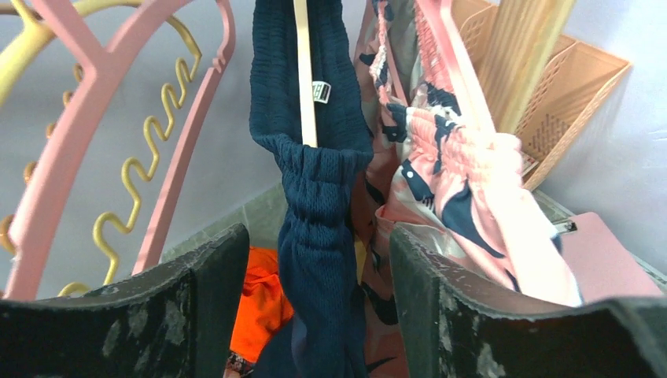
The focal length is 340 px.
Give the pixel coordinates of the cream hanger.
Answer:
(304, 79)

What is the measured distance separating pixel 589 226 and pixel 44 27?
79.3 cm

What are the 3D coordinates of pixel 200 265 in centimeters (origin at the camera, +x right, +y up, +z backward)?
(-3.7, -2.1, -9.5)

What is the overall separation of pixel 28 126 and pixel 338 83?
1.221 ft

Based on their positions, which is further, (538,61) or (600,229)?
(600,229)

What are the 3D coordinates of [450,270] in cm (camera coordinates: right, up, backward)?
(3.3, -2.2, -9.4)

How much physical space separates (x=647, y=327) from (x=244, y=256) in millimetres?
128

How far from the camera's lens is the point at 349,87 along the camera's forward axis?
0.26 meters

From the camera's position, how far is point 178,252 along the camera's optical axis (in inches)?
25.14

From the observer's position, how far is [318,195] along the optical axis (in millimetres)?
176

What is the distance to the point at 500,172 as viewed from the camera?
14.9 cm

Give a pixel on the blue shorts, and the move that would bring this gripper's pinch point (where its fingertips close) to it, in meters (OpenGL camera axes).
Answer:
[318,181], offset (-0.001, 0.022, -0.027)

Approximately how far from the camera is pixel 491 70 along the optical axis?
24.7 centimetres

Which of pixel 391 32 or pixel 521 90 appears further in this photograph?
pixel 391 32

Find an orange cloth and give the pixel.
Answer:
[263,307]

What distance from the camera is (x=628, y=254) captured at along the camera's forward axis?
596mm

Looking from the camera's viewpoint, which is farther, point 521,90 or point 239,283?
point 521,90

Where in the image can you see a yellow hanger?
[134,197]

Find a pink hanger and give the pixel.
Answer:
(102,102)

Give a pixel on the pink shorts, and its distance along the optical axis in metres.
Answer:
(464, 173), 0.168 metres

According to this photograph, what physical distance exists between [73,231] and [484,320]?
61.0 cm

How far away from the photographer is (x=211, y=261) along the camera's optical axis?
0.336ft

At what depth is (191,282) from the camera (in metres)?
0.09
